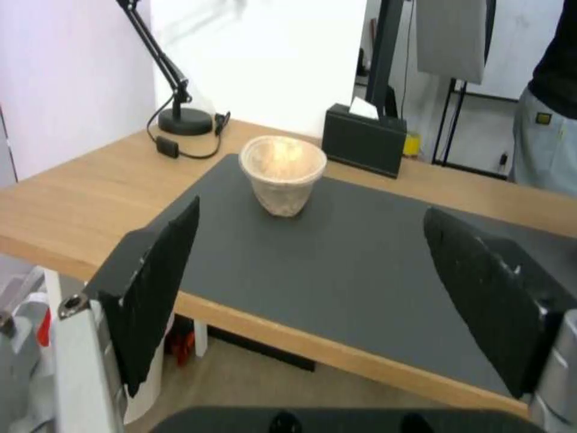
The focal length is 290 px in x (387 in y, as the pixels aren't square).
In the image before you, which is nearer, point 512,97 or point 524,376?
point 524,376

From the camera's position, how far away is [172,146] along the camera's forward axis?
0.636m

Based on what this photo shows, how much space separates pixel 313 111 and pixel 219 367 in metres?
0.864

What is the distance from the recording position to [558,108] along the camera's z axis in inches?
43.17

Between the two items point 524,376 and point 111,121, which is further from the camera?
point 111,121

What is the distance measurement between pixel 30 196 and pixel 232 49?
63.7 centimetres

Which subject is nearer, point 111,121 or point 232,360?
point 111,121

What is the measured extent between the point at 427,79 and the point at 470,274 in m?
3.175

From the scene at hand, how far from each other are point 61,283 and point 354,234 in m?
0.444

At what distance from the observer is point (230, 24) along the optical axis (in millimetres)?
900

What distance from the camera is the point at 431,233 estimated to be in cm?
11.7

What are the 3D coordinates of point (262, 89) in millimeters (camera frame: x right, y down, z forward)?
(-85, -302, 932)

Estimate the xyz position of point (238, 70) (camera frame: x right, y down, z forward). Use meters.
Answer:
(-0.161, -0.350, 0.933)

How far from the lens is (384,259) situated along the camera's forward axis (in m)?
0.451

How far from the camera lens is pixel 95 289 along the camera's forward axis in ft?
0.262

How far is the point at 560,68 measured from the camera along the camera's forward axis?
1097 millimetres

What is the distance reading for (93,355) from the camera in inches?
2.52

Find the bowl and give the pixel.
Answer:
(282, 174)
